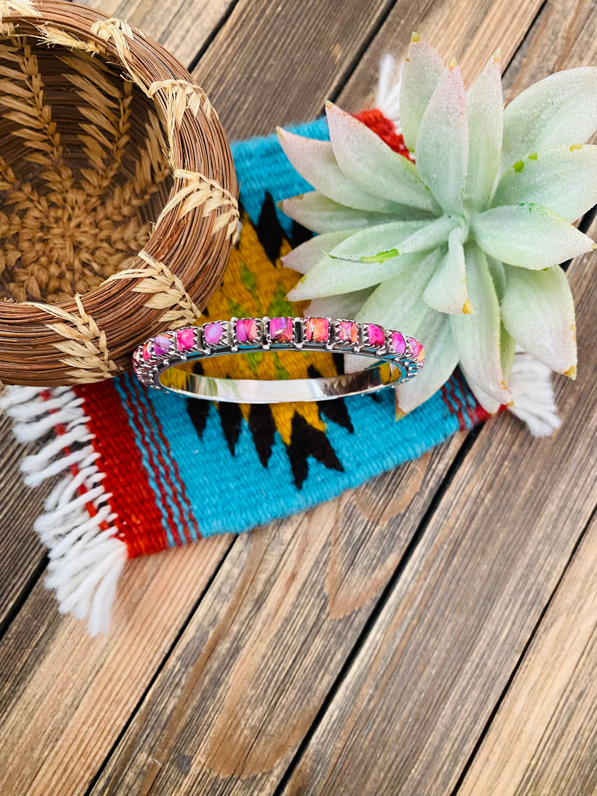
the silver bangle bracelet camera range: 191 millimetres
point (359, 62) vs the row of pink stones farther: point (359, 62)
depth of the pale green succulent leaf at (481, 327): 220 millimetres
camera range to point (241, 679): 255 millimetres
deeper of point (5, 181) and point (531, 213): point (5, 181)
